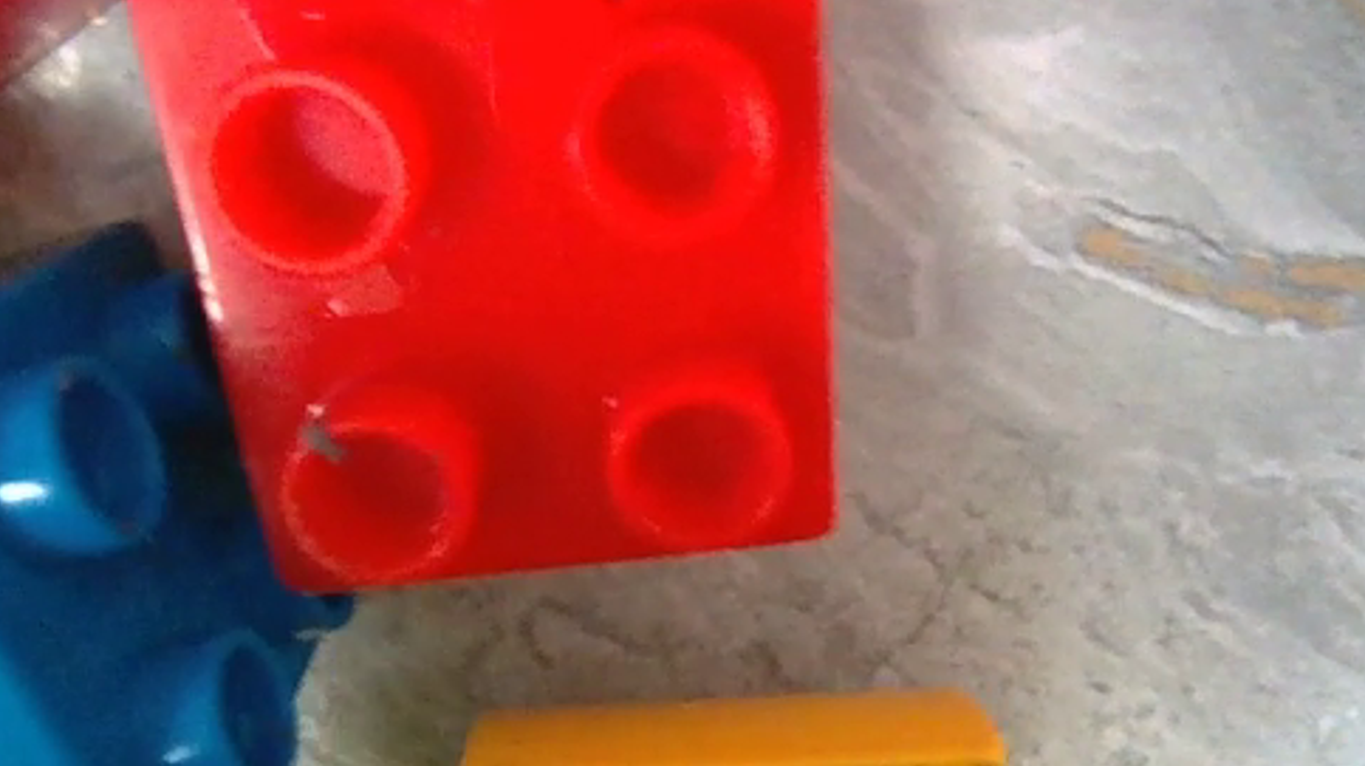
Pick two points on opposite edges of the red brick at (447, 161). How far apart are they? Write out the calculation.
Physical size ≈ 3.1 cm
Edge pixels: (171, 171), (820, 148)
Apparent size = sqrt((820 - 171)^2 + (171 - 148)^2) = 649 px
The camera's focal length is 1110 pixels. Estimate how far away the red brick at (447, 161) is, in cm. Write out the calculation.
Depth = focal length * physical size / apparent size = 1110 * 3.1 / 649 = 5.3 cm
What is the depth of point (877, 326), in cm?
7.8
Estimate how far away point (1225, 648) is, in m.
0.092
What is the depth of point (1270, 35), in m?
0.072
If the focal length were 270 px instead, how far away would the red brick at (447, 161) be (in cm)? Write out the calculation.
Depth = focal length * physical size / apparent size = 270 * 3.1 / 649 = 1.3 cm
